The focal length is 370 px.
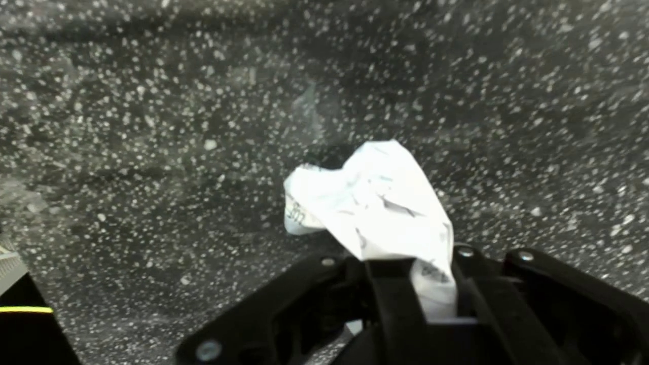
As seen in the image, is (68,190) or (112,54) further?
(68,190)

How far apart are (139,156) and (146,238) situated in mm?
45

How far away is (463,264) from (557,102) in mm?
74

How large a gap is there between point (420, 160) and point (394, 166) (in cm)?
2.0

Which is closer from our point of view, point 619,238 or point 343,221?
point 343,221

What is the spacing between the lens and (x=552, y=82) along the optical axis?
135mm

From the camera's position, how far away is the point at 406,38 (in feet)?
0.43

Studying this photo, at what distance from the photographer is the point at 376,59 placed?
13.6 centimetres

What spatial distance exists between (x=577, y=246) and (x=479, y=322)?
0.11m

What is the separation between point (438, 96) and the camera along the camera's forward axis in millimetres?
140

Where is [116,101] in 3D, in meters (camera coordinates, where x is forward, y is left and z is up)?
(0.151, 0.085, 0.034)

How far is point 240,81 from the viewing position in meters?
0.14

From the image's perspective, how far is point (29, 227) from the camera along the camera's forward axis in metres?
0.18

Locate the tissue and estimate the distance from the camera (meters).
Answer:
(390, 215), 0.128 meters

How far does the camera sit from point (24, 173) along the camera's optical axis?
0.17 meters

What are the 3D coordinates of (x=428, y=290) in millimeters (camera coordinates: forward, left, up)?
(114, -31, -32)

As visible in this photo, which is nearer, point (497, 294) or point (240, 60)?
point (497, 294)

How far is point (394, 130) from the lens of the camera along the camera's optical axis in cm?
14.8
